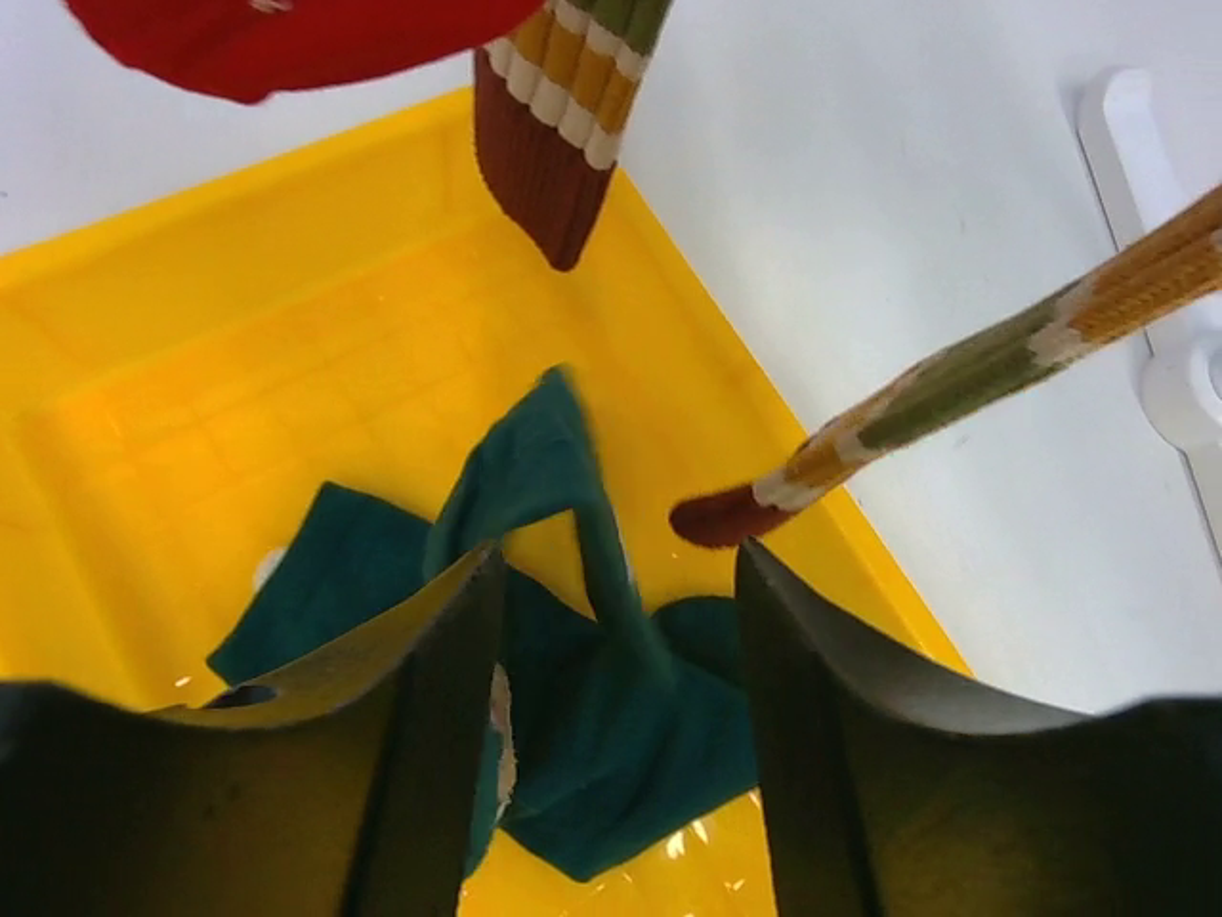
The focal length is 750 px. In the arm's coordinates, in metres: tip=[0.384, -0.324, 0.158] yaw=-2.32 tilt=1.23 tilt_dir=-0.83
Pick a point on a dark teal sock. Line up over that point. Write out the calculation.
Dark teal sock: pixel (573, 688)
Going straight down, the gripper lands at: (537, 634)
Offset right in the image ≈ 0.012 m
Offset up in the image ≈ -0.019 m
Image right, in the arm's axes = (cos(yaw), sin(yaw)) = (cos(-2.32), sin(-2.32)) = (-0.681, -0.732)
Image up, in the arm's axes = (-sin(yaw), cos(yaw)) = (0.732, -0.681)
Move = offset right × image right + offset up × image up = 0.012 × (-0.681, -0.732) + (-0.019) × (0.732, -0.681) = (-0.022, 0.004) m
New position = tip + move = (0.384, -0.324) + (-0.022, 0.004) = (0.362, -0.320) m
Length of the move = √((-0.022)² + 0.004²) = 0.022 m
Lined up to begin with (within 0.02 m)? 0.022 ≥ 0.02, so no
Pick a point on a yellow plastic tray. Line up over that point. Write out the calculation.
Yellow plastic tray: pixel (191, 381)
Going straight down, the gripper lands at: (537, 634)
Offset right in the image ≈ -0.135 m
Offset up in the image ≈ 0.092 m
Image right, in the arm's axes = (cos(yaw), sin(yaw)) = (cos(-2.32), sin(-2.32)) = (-0.681, -0.732)
Image up, in the arm's axes = (-sin(yaw), cos(yaw)) = (0.732, -0.681)
Move = offset right × image right + offset up × image up = -0.135 × (-0.681, -0.732) + 0.092 × (0.732, -0.681) = (0.159, 0.036) m
New position = tip + move = (0.384, -0.324) + (0.159, 0.036) = (0.543, -0.288) m
Length of the move = √(0.159² + 0.036²) = 0.163 m
Lined up to begin with (within 0.02 m)? 0.163 ≥ 0.02, so no
